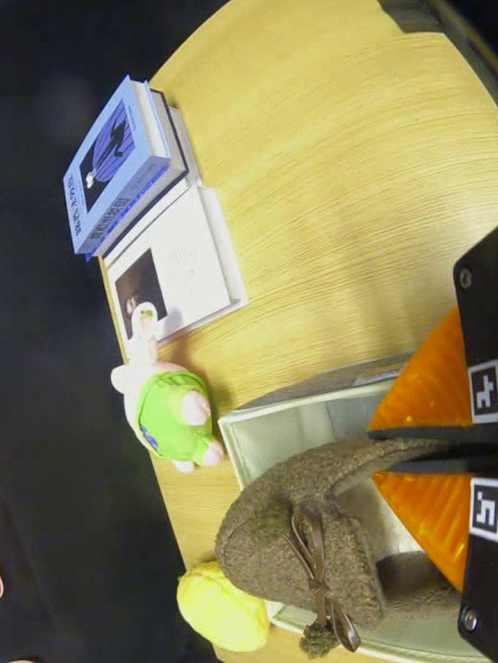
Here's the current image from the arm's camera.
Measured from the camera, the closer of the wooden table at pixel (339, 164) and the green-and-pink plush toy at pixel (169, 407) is the wooden table.
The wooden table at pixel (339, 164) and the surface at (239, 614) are 58.9 cm apart.
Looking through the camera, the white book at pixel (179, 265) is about 47.0 cm away.
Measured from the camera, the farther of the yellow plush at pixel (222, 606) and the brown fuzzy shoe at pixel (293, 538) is the yellow plush.
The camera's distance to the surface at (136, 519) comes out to 66.2 cm.
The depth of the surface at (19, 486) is 50.3 cm.
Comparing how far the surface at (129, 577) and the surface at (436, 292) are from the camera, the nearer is the surface at (436, 292).
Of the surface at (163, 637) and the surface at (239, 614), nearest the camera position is the surface at (239, 614).
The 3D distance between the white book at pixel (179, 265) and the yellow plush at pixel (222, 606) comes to 48.4 cm.
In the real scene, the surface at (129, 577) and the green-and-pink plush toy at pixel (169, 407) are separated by 48.1 cm, point to point.
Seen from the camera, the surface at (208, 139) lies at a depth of 45.6 cm.
